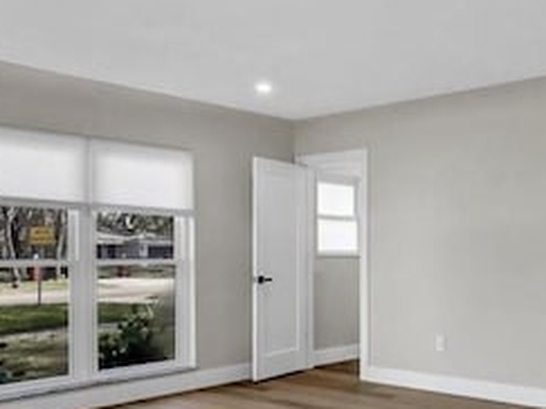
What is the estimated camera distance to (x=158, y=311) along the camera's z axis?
6.21 m

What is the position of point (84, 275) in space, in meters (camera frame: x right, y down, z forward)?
(-1.44, 0.57, 5.61)

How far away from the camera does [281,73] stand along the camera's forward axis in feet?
17.0

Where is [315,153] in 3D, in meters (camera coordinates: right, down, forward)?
(0.46, -0.50, 6.85)

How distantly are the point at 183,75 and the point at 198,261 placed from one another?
1.74 metres

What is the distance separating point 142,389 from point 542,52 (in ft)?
13.5

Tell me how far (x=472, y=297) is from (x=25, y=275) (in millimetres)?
3476

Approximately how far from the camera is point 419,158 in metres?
5.91

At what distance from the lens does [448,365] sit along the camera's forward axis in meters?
5.57

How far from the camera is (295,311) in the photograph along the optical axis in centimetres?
676

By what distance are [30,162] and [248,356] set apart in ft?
8.57

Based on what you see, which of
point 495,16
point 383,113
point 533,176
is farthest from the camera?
point 383,113

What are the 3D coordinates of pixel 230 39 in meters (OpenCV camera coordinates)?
(-0.24, -1.04, 4.43)

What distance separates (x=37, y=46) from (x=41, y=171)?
1.09 metres

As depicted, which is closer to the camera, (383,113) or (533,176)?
(533,176)

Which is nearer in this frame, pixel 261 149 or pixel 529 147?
pixel 529 147

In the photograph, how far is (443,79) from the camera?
17.2 feet

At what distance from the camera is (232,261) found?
650 cm

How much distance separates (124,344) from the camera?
5.99 metres

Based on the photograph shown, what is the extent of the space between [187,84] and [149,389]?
2.55 meters

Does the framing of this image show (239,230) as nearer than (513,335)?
No

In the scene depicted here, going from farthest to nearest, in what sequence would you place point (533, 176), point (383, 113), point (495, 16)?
1. point (383, 113)
2. point (533, 176)
3. point (495, 16)

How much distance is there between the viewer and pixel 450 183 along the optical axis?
5.66 metres
